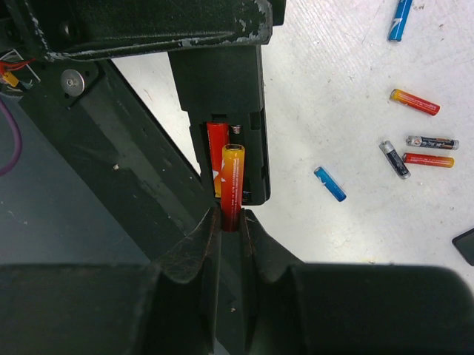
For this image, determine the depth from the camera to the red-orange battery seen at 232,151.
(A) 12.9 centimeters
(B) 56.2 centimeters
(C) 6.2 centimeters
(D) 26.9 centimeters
A
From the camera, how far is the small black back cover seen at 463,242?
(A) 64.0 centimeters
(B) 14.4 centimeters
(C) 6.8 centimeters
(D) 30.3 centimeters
D
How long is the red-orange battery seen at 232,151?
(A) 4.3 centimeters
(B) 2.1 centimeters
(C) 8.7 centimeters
A
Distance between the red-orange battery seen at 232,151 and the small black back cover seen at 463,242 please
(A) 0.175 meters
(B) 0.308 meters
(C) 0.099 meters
B
